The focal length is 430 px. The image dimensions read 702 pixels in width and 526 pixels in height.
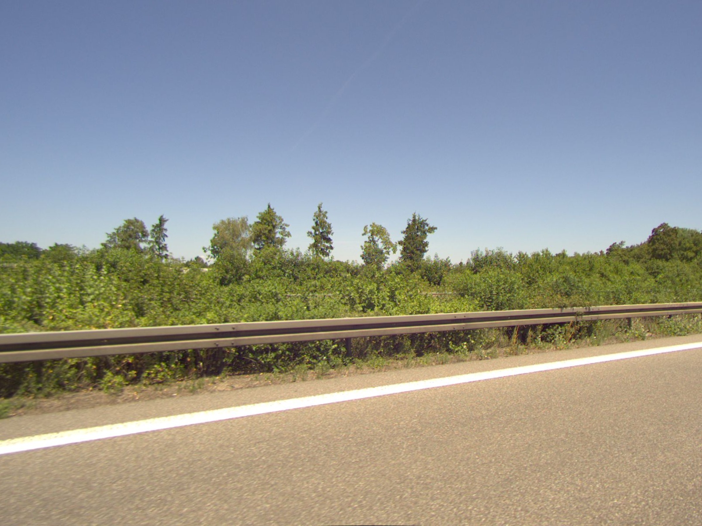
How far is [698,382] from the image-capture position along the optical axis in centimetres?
560

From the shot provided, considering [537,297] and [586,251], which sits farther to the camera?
[586,251]

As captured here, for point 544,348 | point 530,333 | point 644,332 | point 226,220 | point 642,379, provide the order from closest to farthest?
point 642,379
point 544,348
point 530,333
point 644,332
point 226,220

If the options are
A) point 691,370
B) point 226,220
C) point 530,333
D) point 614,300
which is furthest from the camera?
point 226,220

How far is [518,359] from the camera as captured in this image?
22.4ft

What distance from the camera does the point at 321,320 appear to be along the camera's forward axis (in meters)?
6.38

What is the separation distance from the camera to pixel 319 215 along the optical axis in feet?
207

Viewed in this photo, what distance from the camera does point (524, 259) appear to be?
46.3 metres

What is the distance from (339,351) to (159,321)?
2740 millimetres

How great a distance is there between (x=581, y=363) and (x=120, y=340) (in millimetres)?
6558

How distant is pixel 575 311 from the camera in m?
9.20

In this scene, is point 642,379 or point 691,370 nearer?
point 642,379

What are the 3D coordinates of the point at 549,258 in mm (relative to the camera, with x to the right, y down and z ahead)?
(21283, -464, 45360)

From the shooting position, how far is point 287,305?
281 inches

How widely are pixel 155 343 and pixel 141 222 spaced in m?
77.2

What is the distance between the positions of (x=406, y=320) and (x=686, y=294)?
34.6 ft

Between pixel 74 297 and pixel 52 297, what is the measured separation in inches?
9.9

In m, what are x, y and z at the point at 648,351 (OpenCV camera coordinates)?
(5.46, 1.55, 7.63)

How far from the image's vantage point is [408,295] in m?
8.51

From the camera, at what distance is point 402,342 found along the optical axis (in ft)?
24.4

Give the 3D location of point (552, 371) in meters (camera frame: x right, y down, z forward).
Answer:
(2.97, 1.53, 6.19)

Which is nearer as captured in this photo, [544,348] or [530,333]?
[544,348]

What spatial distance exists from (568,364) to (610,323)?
4.31 meters
